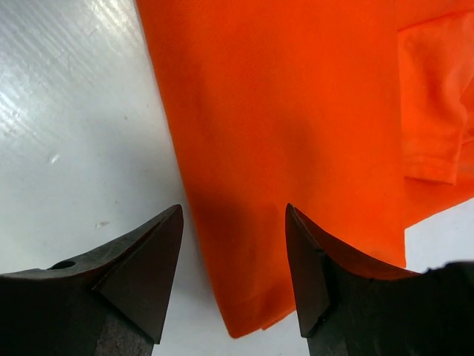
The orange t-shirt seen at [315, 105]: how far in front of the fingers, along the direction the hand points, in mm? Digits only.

54

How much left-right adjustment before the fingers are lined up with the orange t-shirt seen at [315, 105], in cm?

right 4.5

